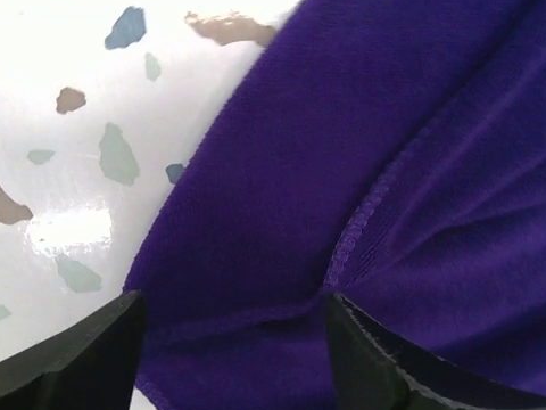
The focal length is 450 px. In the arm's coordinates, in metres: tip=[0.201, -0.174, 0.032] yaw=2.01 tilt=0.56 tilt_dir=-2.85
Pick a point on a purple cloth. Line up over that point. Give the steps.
Purple cloth: pixel (363, 156)
Going straight down, the gripper lands at: (230, 282)
Error right in the image ≈ 0.048 m
Error up in the image ≈ 0.046 m
Image right, in the arm's axes = (cos(yaw), sin(yaw)) = (cos(2.01), sin(2.01)) = (-0.425, 0.905)
Image up, in the arm's axes = (-sin(yaw), cos(yaw)) = (-0.905, -0.425)
Move = error right * image right + error up * image up = 0.048 * (-0.425, 0.905) + 0.046 * (-0.905, -0.425) = (-0.062, 0.024) m
Goal = tip + move = (0.201, -0.174) + (-0.062, 0.024) = (0.139, -0.150) m
Distance to move = sqrt((-0.062)^2 + 0.024^2) = 0.066 m
Lined up to begin with (within 0.02 m)? 0.066 >= 0.02, so no
